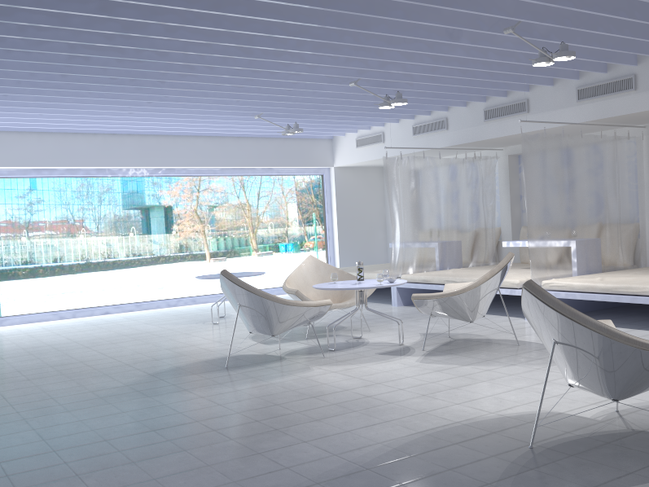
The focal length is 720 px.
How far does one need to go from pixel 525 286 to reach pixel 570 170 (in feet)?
15.1

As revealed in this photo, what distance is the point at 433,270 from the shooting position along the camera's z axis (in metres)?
9.25

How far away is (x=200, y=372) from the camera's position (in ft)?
17.9

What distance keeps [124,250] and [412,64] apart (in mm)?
6651

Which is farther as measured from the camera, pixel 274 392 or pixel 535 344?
pixel 535 344

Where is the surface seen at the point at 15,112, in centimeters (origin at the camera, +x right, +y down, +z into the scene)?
(-334, -141, 799)

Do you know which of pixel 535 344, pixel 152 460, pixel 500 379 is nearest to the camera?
pixel 152 460

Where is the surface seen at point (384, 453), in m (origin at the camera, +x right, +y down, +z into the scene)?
(0.28, 0.96, 3.28)

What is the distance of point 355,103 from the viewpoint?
8.62m

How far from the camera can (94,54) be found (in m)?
5.66

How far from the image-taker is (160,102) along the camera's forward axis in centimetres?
776

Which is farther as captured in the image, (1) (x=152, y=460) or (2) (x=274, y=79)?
(2) (x=274, y=79)

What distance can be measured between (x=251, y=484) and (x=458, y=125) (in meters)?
7.03

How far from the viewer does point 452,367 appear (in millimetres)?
5057

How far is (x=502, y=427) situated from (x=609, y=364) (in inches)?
29.0

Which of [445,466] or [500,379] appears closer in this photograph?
[445,466]

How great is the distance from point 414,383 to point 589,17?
3.19 metres

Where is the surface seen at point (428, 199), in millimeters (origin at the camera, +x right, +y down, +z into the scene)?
(1342, -560, 9245)

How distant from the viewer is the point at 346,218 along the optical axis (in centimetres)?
1193

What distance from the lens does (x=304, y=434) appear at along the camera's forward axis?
366cm

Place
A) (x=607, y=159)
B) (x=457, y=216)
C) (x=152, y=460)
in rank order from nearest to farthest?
1. (x=152, y=460)
2. (x=607, y=159)
3. (x=457, y=216)

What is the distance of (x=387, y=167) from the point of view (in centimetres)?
892

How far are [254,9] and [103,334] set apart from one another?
4.51 metres
